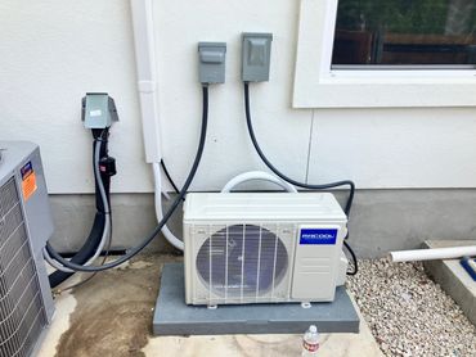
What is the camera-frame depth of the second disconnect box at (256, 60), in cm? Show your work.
Edges: (257, 33), (256, 82)
Actual size across the view ≈ 23.5 cm
Apparent size = √((257 - 256)² + (82 - 33)²) = 49 px
Focal length ≈ 390 px
Depth = focal length · actual size / apparent size = 390 · 23.5 / 49 = 187.0 cm
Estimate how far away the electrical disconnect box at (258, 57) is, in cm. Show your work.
Edges: (257, 33), (256, 82)
Actual size across the view ≈ 23.5 cm
Apparent size = √((257 - 256)² + (82 - 33)²) = 49 px
Depth = focal length · actual size / apparent size = 390 · 23.5 / 49 = 187.0 cm
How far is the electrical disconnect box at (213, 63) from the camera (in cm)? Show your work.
Edges: (211, 41), (211, 84)
Actual size across the view ≈ 20.0 cm
Apparent size = 84 - 41 = 43 px
Depth = focal length · actual size / apparent size = 390 · 20.0 / 43 = 181.4 cm
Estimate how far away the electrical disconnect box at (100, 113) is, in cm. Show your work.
Edges: (81, 115), (118, 115)
Actual size across the view ≈ 17.8 cm
Apparent size = 118 - 81 = 37 px
Depth = focal length · actual size / apparent size = 390 · 17.8 / 37 = 187.6 cm
